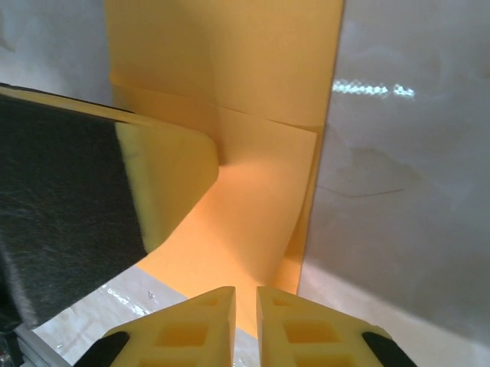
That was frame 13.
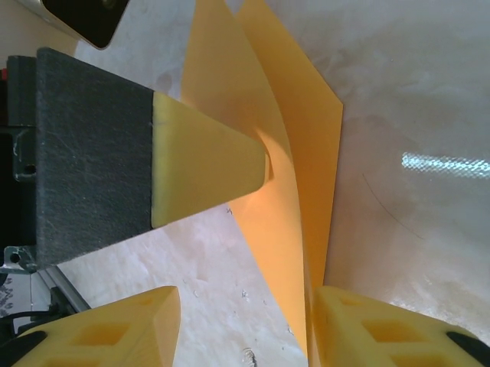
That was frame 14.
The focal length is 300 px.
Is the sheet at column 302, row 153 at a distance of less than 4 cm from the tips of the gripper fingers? No
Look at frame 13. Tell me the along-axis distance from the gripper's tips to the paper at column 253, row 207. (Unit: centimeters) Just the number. 2.6
